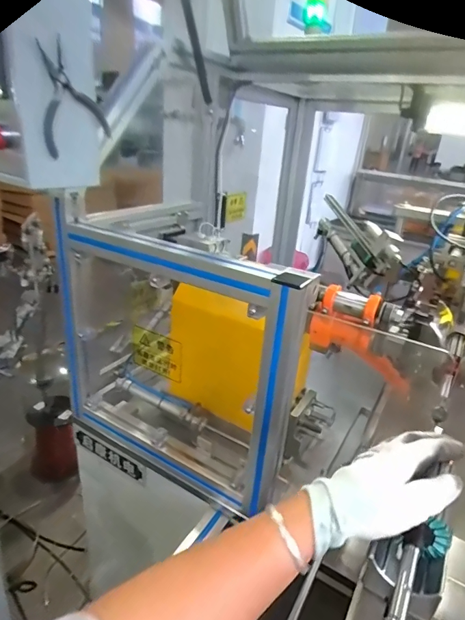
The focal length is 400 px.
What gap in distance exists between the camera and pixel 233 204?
1.150 m

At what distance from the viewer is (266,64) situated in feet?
3.243

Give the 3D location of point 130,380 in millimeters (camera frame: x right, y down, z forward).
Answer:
(-221, 154, 877)

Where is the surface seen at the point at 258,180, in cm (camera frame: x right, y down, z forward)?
(15.8, -77.9, 242.0)

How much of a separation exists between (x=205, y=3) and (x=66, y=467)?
161.1 centimetres

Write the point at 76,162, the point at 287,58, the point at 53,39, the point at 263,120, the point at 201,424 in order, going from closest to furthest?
1. the point at 53,39
2. the point at 76,162
3. the point at 201,424
4. the point at 287,58
5. the point at 263,120

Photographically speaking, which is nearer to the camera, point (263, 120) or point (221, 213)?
point (221, 213)

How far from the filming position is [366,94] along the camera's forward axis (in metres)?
1.195

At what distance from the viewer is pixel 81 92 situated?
49.1cm

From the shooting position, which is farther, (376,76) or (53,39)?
(376,76)

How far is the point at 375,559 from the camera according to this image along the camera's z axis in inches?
12.97

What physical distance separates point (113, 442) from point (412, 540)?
24.67 inches

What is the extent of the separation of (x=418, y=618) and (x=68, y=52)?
0.655 m

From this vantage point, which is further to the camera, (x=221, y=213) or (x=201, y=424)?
(x=221, y=213)

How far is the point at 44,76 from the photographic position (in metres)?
0.462

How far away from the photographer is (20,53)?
1.370 ft

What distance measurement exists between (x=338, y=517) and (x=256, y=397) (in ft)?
0.859

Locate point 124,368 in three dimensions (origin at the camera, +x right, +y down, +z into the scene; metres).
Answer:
(-0.233, 0.126, 0.871)

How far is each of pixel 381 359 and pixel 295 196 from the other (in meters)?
0.863

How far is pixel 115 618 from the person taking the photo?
29.0 centimetres

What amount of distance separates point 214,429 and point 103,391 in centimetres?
26.0

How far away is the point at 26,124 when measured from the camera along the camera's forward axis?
449 mm

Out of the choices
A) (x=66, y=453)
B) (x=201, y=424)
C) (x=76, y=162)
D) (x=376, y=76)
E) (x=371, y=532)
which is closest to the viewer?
(x=371, y=532)
